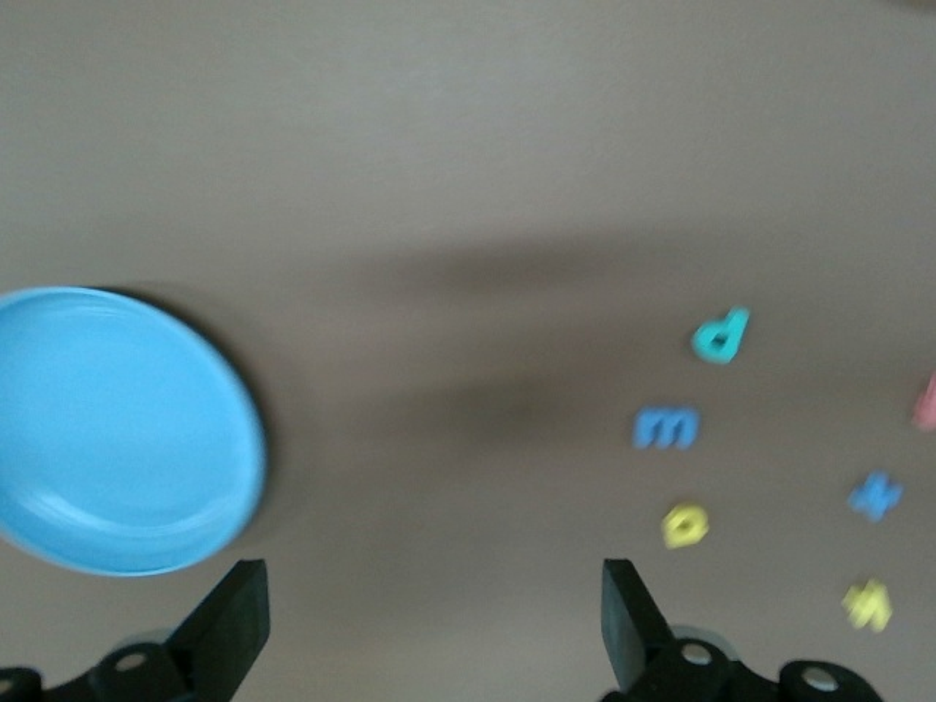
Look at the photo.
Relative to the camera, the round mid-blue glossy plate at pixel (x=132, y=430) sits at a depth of 368mm.
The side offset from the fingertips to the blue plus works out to 285mm right.
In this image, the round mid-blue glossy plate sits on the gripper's left.
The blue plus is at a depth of 384mm.
